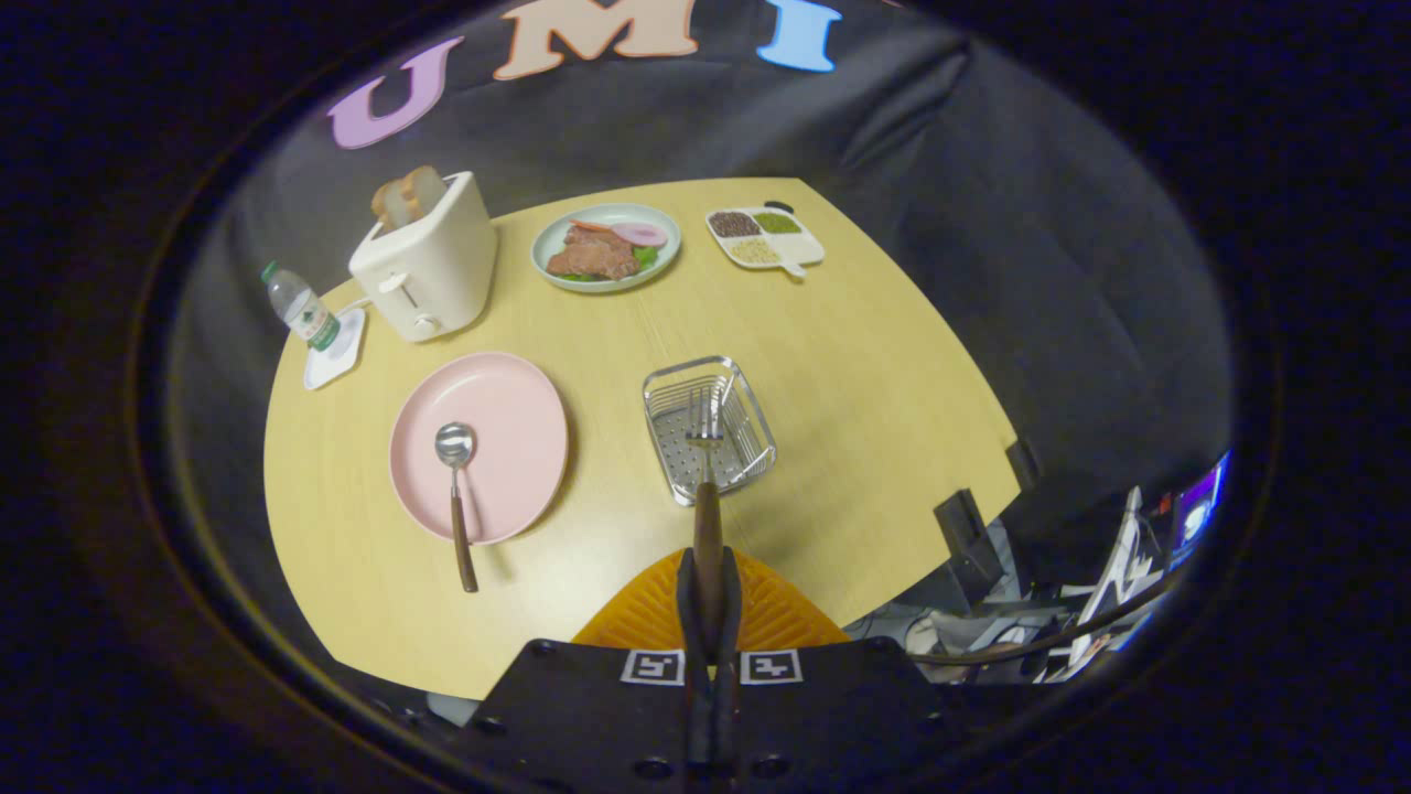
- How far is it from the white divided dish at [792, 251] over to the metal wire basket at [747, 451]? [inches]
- Approximately 14 inches.
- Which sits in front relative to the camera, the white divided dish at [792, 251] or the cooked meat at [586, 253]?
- The cooked meat is in front.
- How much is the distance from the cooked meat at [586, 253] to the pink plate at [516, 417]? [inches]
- Looks like 9 inches.
